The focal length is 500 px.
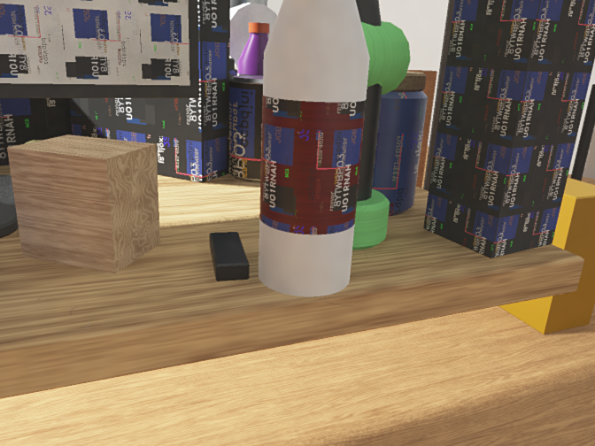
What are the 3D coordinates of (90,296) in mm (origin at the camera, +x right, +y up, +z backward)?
(-120, -43, -289)

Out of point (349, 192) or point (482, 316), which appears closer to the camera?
point (349, 192)

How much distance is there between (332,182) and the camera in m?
0.282

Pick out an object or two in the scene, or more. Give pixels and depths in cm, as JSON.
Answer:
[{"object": "block", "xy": [86, 201], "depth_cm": 30.8}]

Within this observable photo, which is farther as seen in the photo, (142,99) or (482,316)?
(482,316)

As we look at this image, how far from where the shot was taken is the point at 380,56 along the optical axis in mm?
339

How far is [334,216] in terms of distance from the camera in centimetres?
29.0

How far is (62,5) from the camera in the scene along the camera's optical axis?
40.0cm

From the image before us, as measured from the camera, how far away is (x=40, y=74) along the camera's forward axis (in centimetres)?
40.8

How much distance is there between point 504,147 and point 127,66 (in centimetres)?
31.4

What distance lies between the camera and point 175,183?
0.533 m

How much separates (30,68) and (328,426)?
924 mm

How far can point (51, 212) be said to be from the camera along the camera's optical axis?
1.045 ft

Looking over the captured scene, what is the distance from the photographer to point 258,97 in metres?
0.518

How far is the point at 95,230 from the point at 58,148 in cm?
5.9

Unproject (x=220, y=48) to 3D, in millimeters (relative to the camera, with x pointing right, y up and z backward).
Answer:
(-80, 183, -525)

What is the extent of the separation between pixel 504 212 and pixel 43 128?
0.514m

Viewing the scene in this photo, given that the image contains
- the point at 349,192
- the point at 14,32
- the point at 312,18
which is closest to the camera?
the point at 312,18
